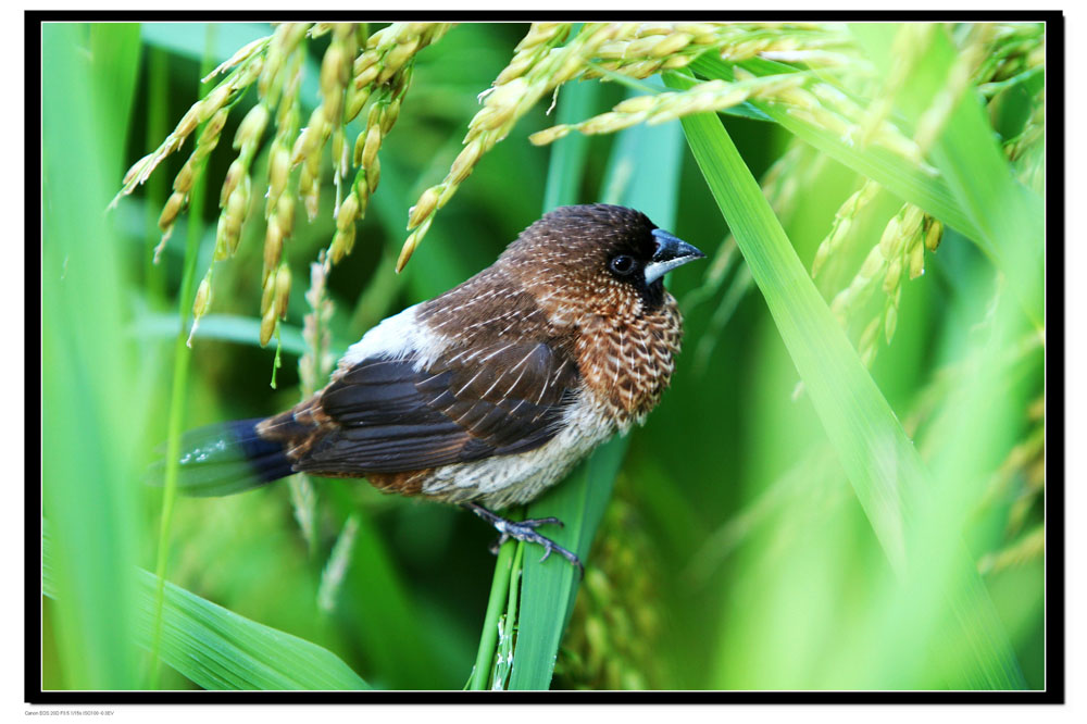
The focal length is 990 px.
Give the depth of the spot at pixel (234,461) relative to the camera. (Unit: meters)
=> Around 0.21 m.
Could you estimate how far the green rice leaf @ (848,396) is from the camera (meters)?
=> Around 0.16 m.
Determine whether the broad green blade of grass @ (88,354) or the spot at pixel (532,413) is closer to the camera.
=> The broad green blade of grass @ (88,354).
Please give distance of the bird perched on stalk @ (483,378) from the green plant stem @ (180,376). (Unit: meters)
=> Around 0.06 m.
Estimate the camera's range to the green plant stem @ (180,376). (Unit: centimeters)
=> Around 17 cm.
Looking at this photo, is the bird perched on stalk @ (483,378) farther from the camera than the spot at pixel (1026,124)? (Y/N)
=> Y.
